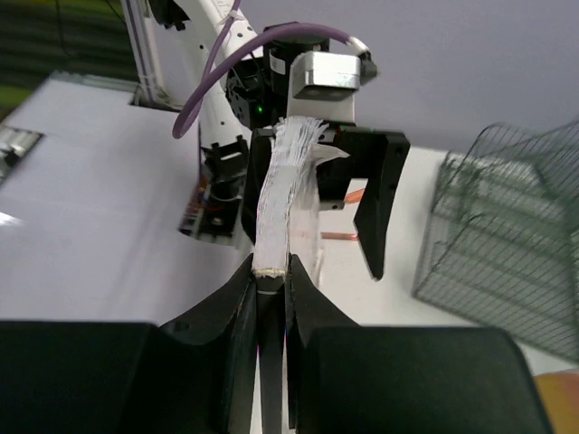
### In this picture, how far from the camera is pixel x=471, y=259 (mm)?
713 millimetres.

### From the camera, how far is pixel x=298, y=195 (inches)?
6.3 inches.

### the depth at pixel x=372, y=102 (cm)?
87.4 centimetres.

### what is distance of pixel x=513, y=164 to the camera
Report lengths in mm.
920 millimetres.

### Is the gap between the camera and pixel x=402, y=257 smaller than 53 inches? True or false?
True.

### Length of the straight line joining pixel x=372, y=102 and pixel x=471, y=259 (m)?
0.436 metres.

